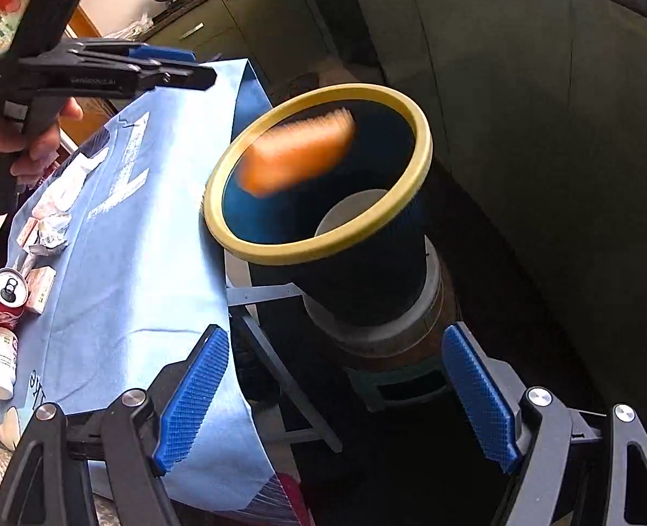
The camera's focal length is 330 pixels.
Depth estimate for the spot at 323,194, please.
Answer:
445 mm
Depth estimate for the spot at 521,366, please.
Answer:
659 mm
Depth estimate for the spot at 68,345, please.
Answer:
235 mm
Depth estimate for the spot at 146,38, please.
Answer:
1326 mm
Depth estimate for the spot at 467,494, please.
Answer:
565 mm
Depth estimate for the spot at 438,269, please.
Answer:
475 mm
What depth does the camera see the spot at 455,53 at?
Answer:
522 mm
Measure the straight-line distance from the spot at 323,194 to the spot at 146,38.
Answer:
1729 mm
